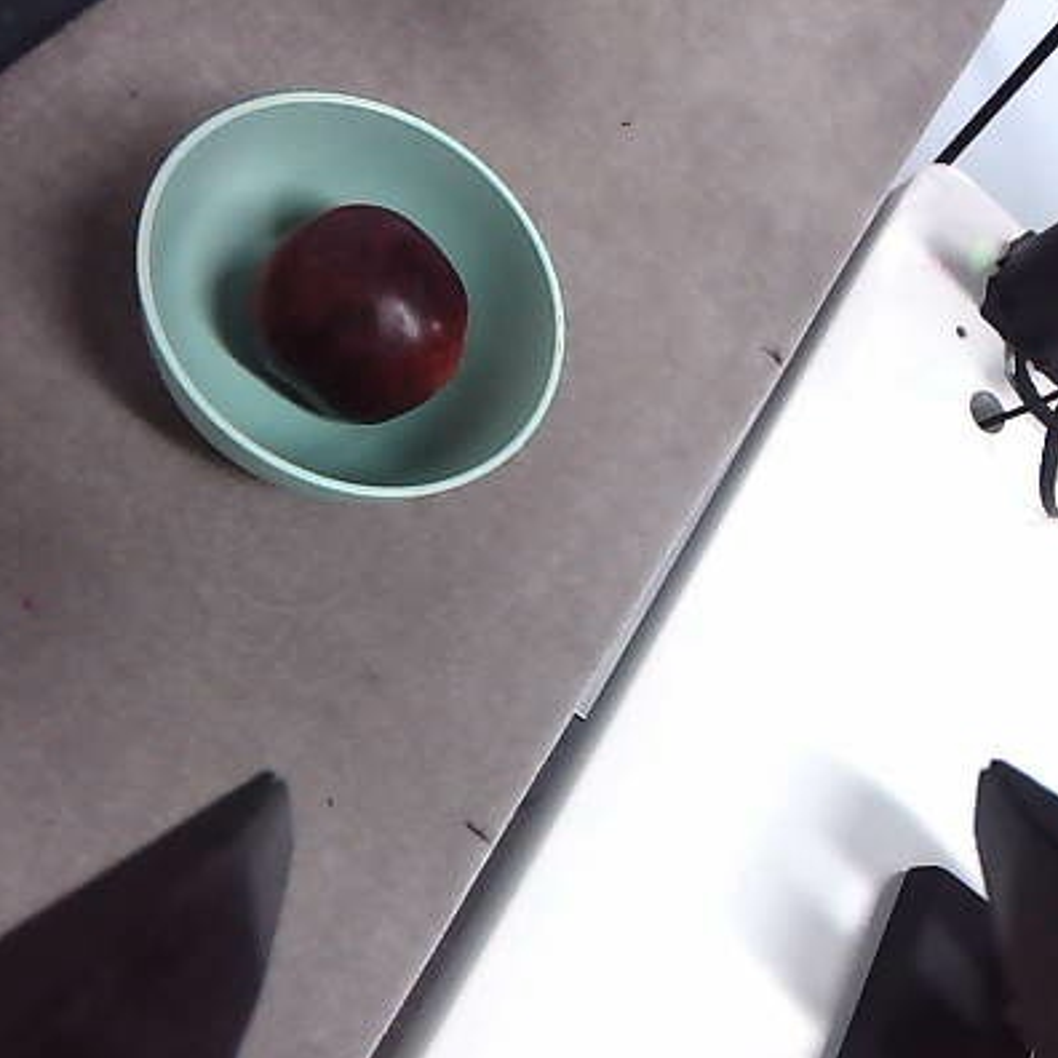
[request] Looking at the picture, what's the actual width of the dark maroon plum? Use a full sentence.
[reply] A grasp on the dark maroon plum requires a jaw opening of about 5.9 centimeters.
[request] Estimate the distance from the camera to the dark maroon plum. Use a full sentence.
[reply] The distance from the camera to the dark maroon plum is 33.8 centimeters.
